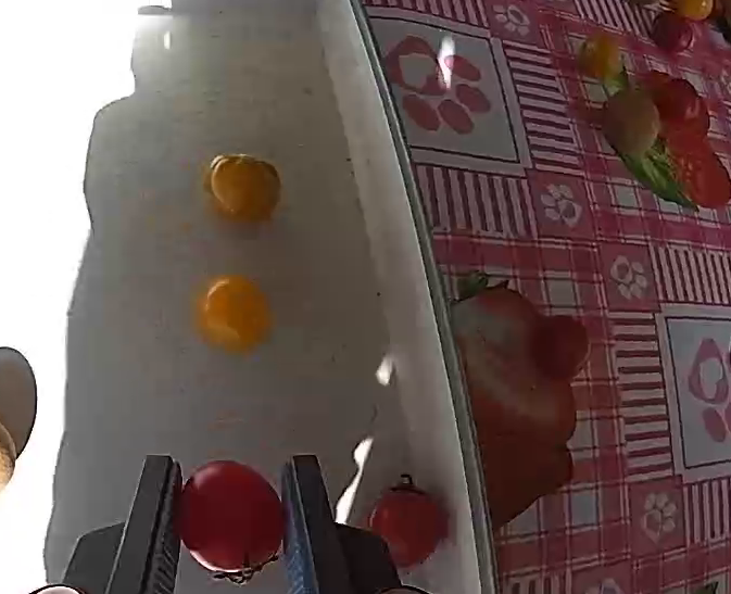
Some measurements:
Tell me if the point at (247, 590) is farther away than the point at (557, 196). Write 1 for yes and 0 for no.

0

Give the depth of the point at (203, 33) relative to the camera. No need to be exact. Write numbers in words.

twenty-two centimetres

Distance of the point at (331, 308) from camera < 26 centimetres? Write 1 for yes and 0 for no.

1

